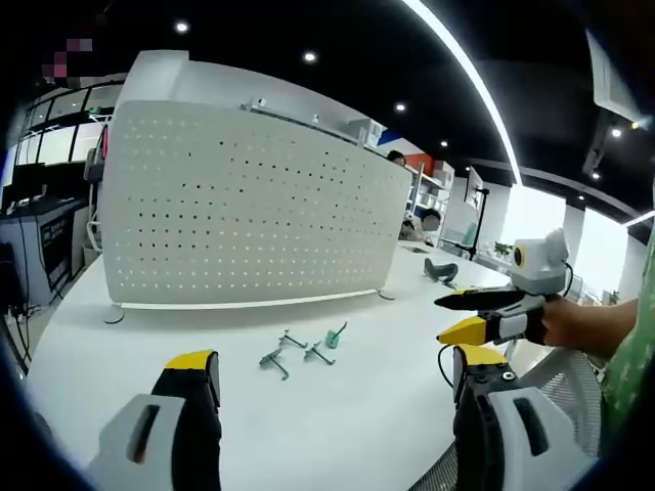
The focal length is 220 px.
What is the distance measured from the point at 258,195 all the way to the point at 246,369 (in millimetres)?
286

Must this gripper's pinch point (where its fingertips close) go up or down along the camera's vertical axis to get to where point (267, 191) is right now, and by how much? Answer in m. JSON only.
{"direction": "up", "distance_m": 0.157}

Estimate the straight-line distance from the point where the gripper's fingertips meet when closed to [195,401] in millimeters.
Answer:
85

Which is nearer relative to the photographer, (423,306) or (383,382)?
(383,382)

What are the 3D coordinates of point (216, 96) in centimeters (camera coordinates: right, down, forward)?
(-143.2, -190.0, 187.4)

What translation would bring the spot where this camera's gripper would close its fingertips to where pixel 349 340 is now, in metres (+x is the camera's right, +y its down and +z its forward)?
(0.034, 0.118, 0.259)

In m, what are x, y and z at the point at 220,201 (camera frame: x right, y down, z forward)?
(-0.190, -0.084, 0.326)

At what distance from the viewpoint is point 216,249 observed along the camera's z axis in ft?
1.14

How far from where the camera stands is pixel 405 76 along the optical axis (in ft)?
6.89

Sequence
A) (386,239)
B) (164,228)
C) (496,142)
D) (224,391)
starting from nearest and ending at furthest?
(224,391), (164,228), (386,239), (496,142)

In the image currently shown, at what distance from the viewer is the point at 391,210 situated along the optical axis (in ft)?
1.86

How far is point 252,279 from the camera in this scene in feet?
1.33

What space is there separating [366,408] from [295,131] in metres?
0.46

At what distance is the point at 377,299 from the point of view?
23.19 inches

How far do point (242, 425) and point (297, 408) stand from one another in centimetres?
7.4

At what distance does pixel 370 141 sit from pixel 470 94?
5.710 feet

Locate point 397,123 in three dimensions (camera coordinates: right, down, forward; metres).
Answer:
(1.269, -2.489, 3.567)

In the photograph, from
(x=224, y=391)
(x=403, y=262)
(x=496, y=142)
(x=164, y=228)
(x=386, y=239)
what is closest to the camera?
(x=224, y=391)

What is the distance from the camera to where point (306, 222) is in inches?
17.10

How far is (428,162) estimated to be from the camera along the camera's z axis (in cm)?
454.5

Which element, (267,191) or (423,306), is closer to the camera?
(267,191)

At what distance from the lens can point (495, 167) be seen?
3750 millimetres

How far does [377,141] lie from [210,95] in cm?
242.4

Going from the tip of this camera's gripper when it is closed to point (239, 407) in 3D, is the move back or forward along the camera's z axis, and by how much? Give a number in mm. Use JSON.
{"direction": "forward", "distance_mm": 66}

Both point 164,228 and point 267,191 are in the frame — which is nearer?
point 164,228

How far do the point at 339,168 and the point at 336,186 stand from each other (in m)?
0.04

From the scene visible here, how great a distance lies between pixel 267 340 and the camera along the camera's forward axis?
334 mm
